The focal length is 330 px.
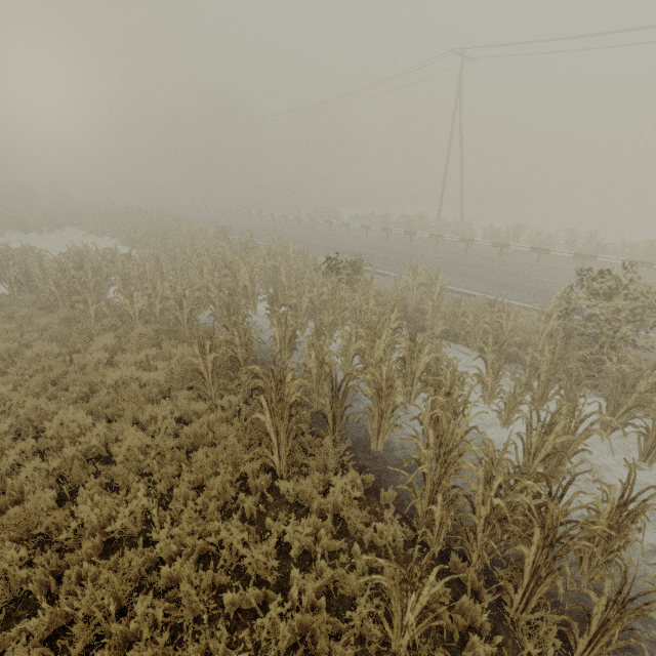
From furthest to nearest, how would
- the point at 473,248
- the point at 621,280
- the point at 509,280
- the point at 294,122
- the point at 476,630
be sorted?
1. the point at 294,122
2. the point at 473,248
3. the point at 509,280
4. the point at 621,280
5. the point at 476,630

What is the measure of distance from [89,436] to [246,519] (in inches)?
132

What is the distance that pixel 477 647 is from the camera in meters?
3.44

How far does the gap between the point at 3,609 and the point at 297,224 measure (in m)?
31.0

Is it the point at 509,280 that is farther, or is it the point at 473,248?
the point at 473,248

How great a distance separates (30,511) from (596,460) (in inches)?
367

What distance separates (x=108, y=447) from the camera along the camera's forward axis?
19.8 ft

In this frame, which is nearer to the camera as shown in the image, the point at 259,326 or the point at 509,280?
the point at 259,326

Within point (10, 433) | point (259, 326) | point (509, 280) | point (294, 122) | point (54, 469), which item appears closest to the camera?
point (54, 469)

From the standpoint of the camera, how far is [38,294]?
12422mm

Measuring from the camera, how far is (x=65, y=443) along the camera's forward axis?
5.83 metres

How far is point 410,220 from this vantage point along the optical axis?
80.4 ft

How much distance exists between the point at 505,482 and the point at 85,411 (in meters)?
7.17

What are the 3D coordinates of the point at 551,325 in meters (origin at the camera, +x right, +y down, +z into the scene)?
(5.76, -0.07, 8.43)

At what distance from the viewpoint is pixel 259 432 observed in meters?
4.96

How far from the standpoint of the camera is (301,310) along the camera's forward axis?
33.4 ft

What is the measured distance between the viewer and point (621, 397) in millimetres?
6246

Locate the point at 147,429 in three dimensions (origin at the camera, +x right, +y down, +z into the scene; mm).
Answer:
(-3607, 2033, 6539)

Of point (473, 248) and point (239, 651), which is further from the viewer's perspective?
point (473, 248)

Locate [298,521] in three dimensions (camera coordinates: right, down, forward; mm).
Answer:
(-419, 2768, 4699)

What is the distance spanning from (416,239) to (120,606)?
24.8 m
